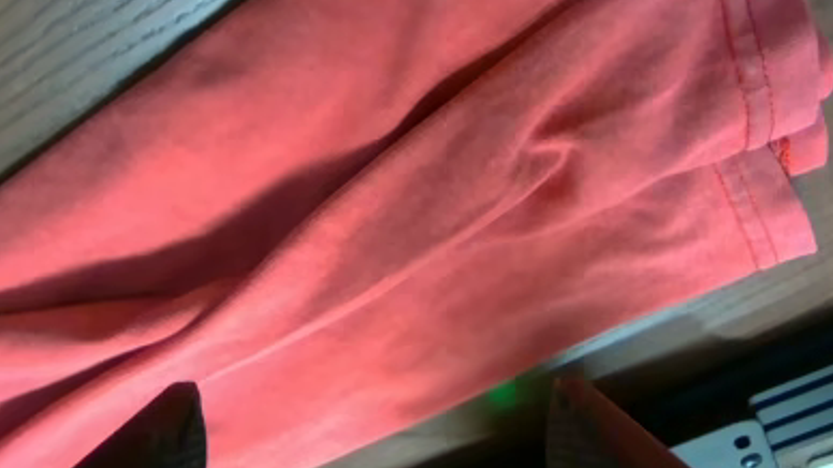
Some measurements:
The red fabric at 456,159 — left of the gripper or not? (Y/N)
N

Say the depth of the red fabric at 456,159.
~18.8cm

